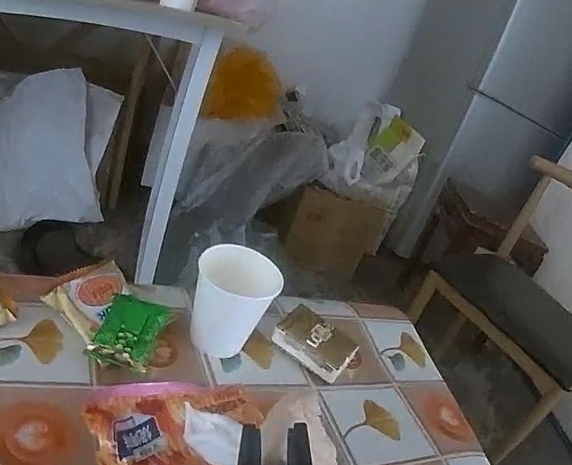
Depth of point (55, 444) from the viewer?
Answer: approximately 28.8 cm
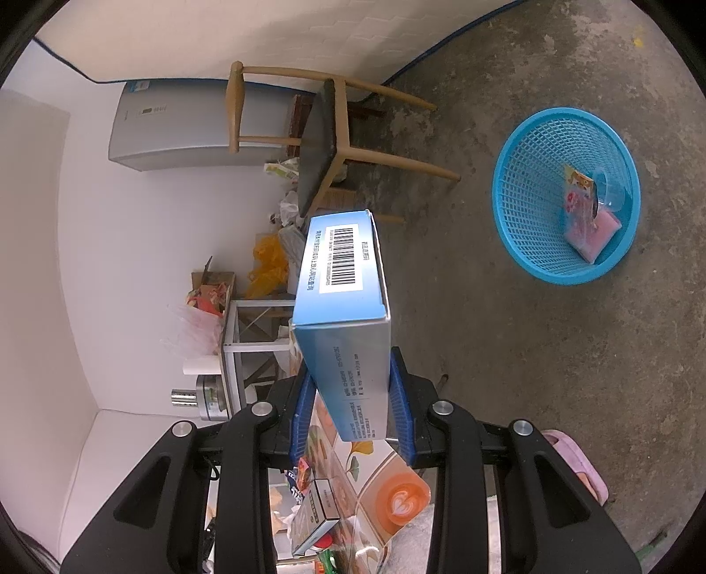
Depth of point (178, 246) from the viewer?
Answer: approximately 193.7 cm
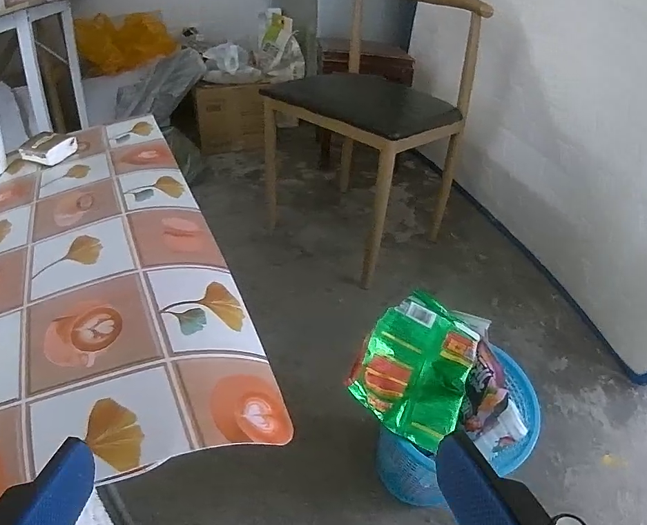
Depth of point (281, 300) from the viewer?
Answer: approximately 100.6 cm
